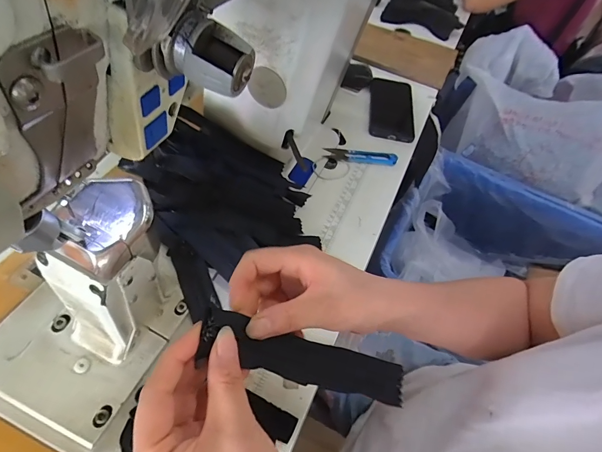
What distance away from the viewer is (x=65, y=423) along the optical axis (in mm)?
305

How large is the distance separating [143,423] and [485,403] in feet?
0.837

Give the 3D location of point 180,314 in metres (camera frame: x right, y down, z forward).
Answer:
(-0.127, 0.093, 0.370)

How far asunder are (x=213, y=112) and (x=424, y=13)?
34.36 inches

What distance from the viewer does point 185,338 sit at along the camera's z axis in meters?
0.214

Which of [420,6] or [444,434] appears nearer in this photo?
[444,434]

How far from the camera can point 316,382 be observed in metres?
0.263

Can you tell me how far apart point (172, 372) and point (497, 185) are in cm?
93.5

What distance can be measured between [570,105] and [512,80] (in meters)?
0.194

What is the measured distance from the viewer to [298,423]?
1.121ft

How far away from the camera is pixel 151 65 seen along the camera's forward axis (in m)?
0.120

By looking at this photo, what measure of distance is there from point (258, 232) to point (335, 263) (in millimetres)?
174

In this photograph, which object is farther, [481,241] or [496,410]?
[481,241]

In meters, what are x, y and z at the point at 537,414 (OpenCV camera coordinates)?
(0.164, 0.130, 0.244)

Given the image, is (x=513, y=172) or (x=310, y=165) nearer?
(x=310, y=165)

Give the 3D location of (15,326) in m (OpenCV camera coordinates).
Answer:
(-0.273, 0.096, 0.338)

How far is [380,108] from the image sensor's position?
0.683 m

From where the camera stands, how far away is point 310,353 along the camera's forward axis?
263 mm

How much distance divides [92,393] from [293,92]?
35.5 cm

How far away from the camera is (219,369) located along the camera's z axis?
20.8cm

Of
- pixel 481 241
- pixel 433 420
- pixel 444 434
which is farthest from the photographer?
pixel 481 241

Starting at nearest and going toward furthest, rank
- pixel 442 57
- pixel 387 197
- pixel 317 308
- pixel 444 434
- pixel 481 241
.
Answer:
pixel 317 308
pixel 444 434
pixel 387 197
pixel 442 57
pixel 481 241

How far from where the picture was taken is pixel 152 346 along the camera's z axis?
348 mm
